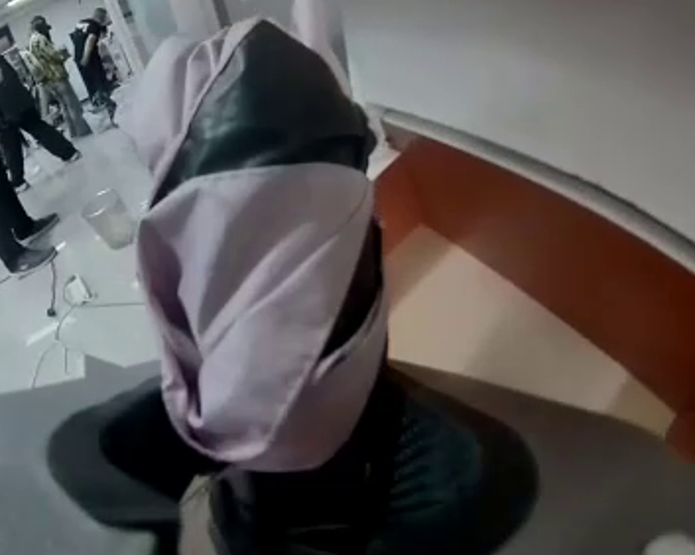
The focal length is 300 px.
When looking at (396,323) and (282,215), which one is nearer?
(282,215)

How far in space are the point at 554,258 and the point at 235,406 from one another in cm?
23.7

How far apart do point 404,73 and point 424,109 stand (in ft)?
0.084

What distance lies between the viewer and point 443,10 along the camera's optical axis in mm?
98

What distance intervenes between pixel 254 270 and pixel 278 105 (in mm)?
35

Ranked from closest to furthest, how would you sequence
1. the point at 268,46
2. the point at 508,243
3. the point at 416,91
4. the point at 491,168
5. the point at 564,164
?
the point at 268,46
the point at 564,164
the point at 416,91
the point at 491,168
the point at 508,243

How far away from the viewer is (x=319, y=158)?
58mm

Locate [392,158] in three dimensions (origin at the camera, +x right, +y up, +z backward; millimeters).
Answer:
(38, 92, -223)

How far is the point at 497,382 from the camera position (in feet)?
0.756

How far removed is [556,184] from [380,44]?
0.424 ft

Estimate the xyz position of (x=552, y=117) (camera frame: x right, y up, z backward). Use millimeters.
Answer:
(92, 64, -108)

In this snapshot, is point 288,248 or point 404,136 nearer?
point 288,248

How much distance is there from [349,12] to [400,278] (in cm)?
21.8

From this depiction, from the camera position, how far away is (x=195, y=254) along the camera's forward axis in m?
0.054

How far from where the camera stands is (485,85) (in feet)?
0.396

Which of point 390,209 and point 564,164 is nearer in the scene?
point 564,164

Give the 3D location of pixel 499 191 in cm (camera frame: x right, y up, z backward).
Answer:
(11.3, 5.8, -20.6)

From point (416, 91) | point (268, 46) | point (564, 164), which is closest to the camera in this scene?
point (268, 46)

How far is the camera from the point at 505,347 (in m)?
0.243

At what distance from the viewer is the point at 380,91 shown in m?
0.178

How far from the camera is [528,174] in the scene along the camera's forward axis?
6.23 inches

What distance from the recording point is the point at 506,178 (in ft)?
0.626

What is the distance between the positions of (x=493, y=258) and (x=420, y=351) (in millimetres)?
104
